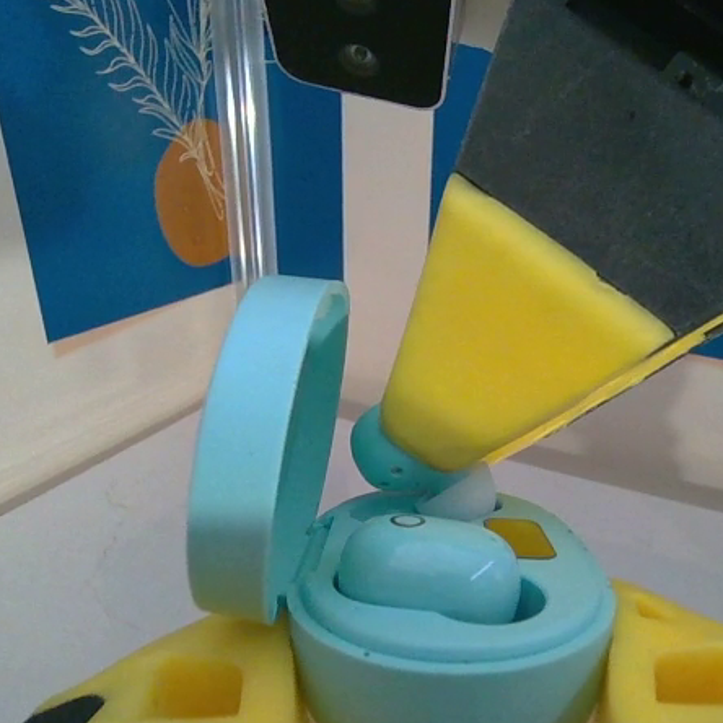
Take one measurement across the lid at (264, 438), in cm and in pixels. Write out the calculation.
Actual size: about 3.6 cm
Edge pixels: (232, 614), (295, 278)
Size in pixels = sqrt((295 - 232)^2 + (614 - 278)^2) = 342 px
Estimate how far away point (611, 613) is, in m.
0.072
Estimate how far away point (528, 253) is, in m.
0.079
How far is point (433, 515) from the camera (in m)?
0.095
